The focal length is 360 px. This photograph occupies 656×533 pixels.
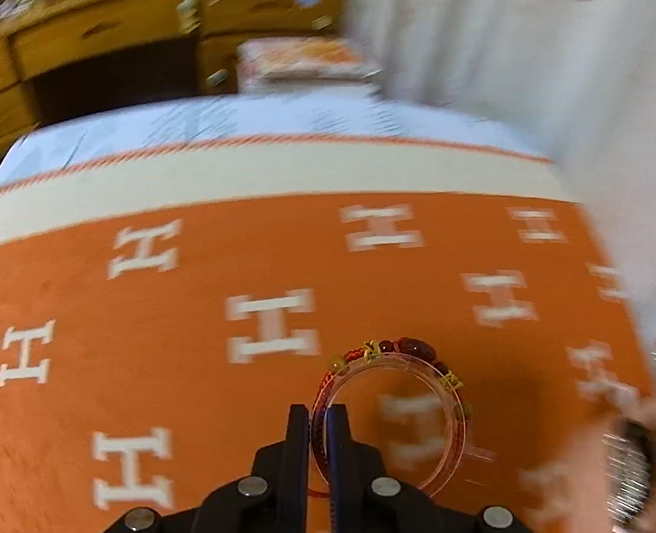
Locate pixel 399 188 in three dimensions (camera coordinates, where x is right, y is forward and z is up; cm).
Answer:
(6.1, 30.3, 6.8)

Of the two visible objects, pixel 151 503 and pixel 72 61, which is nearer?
pixel 151 503

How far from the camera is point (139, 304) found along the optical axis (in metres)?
0.208

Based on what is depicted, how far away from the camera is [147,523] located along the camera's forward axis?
55mm

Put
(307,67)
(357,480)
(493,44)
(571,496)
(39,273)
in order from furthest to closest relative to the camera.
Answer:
(307,67)
(493,44)
(39,273)
(571,496)
(357,480)

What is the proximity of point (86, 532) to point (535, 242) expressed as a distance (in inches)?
16.07

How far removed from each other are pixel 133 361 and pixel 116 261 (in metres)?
0.077

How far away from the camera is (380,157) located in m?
0.323

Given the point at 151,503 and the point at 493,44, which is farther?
the point at 493,44

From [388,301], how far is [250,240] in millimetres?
103

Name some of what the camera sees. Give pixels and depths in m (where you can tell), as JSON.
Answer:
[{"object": "clear bangle", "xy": [394, 427]}, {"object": "orange blanket", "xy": [135, 338], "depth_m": 0.195}]

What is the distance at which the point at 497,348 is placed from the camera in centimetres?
23.0

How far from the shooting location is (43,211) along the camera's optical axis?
0.239m

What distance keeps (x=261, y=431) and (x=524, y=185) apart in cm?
35.2

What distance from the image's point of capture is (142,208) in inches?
9.94

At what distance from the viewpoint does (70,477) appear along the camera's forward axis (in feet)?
0.458

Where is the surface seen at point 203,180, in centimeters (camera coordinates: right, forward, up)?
(-9.9, 27.6, 7.3)

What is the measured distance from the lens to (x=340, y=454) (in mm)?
84
